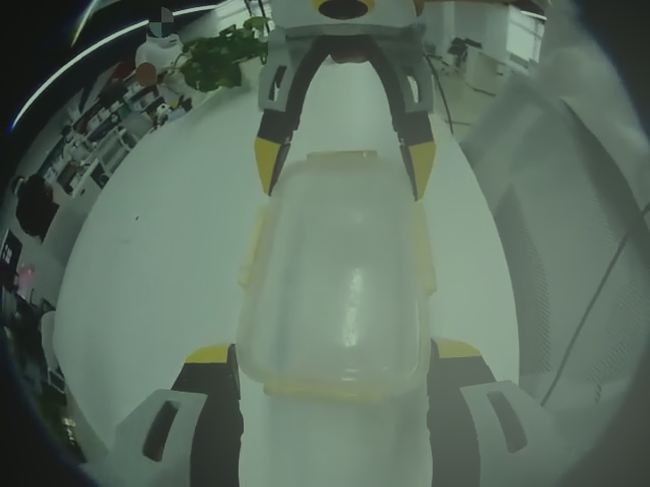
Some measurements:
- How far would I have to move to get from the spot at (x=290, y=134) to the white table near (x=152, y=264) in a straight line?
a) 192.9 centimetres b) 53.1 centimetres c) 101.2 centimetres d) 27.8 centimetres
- d
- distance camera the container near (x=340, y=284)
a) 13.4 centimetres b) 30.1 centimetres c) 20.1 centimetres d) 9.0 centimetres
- c
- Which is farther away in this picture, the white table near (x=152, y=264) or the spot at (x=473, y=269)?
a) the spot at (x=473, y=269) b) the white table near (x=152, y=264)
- b
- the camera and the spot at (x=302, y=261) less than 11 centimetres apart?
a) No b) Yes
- a
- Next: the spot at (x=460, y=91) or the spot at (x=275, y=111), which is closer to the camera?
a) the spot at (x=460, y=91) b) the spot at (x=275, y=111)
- b
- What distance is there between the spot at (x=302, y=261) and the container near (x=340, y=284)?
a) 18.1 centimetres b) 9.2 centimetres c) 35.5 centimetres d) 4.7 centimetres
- d
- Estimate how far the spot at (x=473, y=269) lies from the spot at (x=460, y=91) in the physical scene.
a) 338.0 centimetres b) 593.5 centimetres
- a
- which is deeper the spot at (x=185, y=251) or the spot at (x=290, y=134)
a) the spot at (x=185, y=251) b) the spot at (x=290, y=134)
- a
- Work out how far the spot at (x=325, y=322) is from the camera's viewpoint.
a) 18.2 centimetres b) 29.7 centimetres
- a
